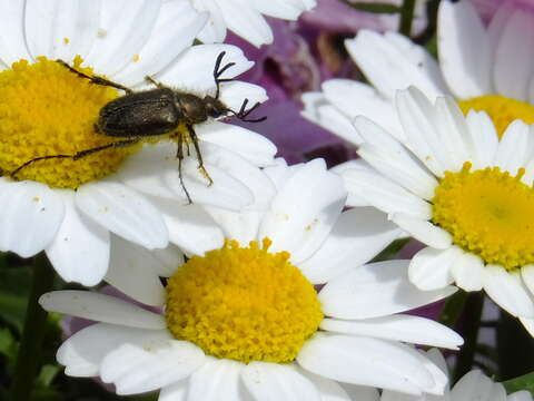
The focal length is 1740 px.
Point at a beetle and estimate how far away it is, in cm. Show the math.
Location: (157, 116)
Endpoints: (10, 174), (257, 103)
Apparent size = √((257 − 10)² + (174 − 103)²) = 257 px
Physical size ≈ 2.1 cm
Distance from the camera = focal length × physical size ÷ apparent size = 1740 × 2.1 ÷ 257 = 14.2 cm
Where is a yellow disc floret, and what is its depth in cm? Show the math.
Location: (243, 304)
Endpoints: (167, 293), (322, 315)
Apparent size = √((322 − 167)² + (315 − 293)²) = 157 px
Physical size ≈ 1.3 cm
Distance from the camera = focal length × physical size ÷ apparent size = 1740 × 1.3 ÷ 157 = 14.4 cm
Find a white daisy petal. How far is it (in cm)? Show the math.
Location: (398, 330)
Endpoints: (320, 322), (461, 336)
Apparent size = √((461 − 320)² + (336 − 322)²) = 142 px
Physical size ≈ 1.1 cm
Distance from the camera = focal length × physical size ÷ apparent size = 1740 × 1.1 ÷ 142 = 13.5 cm
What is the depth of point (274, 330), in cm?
14.0
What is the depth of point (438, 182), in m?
0.158
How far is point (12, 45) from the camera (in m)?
0.150
